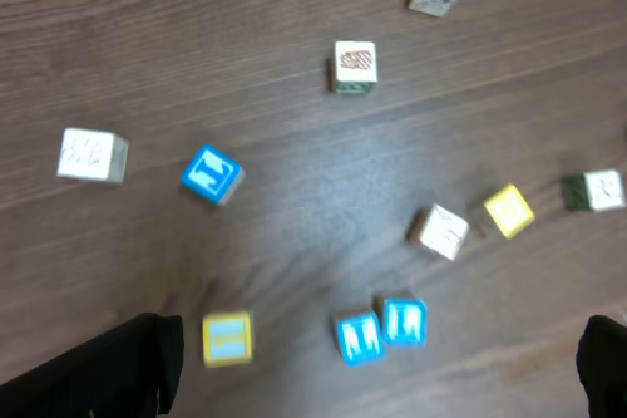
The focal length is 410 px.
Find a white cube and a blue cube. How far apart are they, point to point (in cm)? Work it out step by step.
White cube: at (90, 156), depth ≈ 26.5 cm
Blue cube: at (211, 173), depth ≈ 27.9 cm
Gap across the image ≈ 7.6 cm
Depth gap = 27.9 - 26.5 = 1.4 cm
Total distance = sqrt(gap across the image^2 + depth gap^2) = sqrt(7.6^2 + 1.4^2) = 7.7 cm
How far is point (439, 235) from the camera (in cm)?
30.3
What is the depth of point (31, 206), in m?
0.28
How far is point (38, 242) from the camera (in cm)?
28.3
